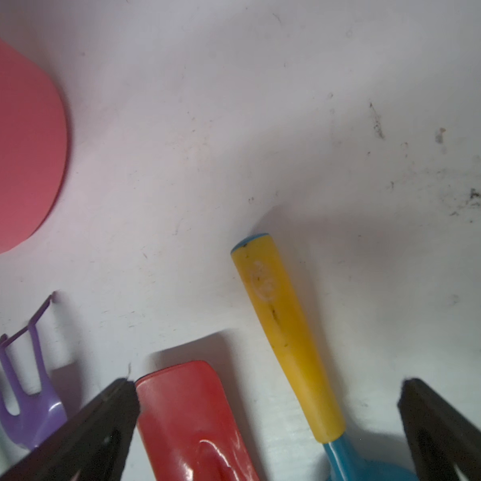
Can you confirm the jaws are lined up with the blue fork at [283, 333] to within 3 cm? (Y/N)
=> Y
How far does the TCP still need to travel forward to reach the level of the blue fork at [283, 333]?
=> 4.0 cm forward.
